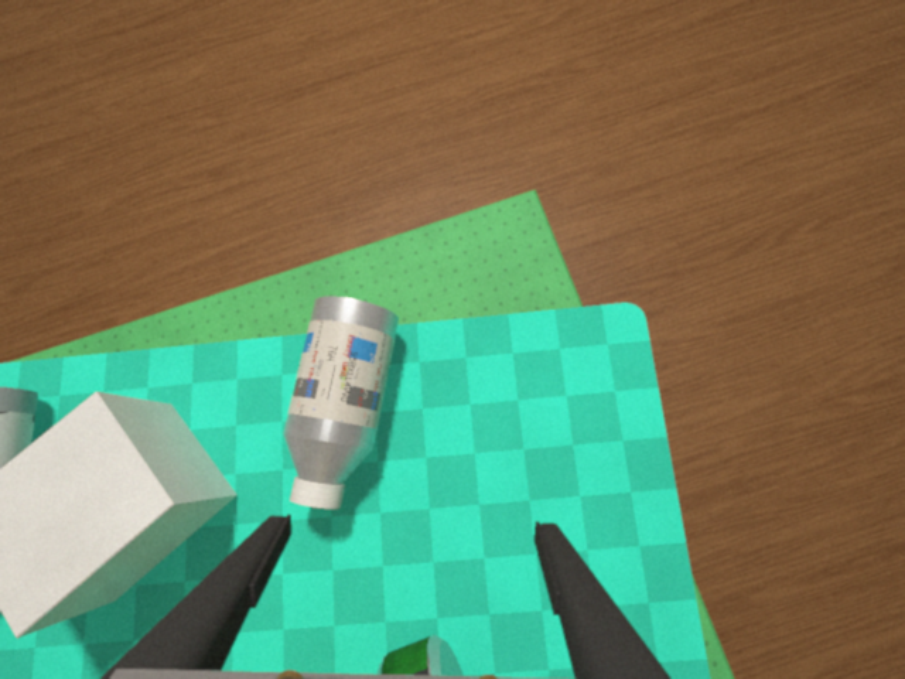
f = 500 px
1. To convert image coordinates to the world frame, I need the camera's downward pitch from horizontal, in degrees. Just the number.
76
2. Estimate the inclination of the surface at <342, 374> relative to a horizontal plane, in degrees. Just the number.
16
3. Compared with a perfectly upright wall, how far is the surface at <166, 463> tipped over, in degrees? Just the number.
0
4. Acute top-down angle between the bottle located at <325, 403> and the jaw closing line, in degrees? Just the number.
82
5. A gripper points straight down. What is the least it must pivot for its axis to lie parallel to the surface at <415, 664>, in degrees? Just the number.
23
